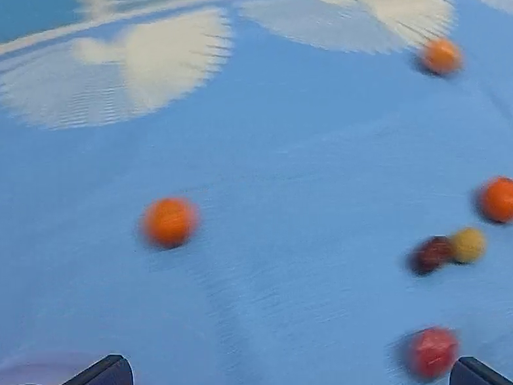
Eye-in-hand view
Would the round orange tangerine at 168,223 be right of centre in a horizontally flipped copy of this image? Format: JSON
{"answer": "yes"}
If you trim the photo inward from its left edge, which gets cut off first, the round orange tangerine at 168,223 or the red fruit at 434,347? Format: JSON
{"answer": "the round orange tangerine"}
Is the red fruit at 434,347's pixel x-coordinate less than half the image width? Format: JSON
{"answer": "no"}
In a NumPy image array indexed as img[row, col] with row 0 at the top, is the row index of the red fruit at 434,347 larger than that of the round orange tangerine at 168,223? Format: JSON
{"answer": "yes"}
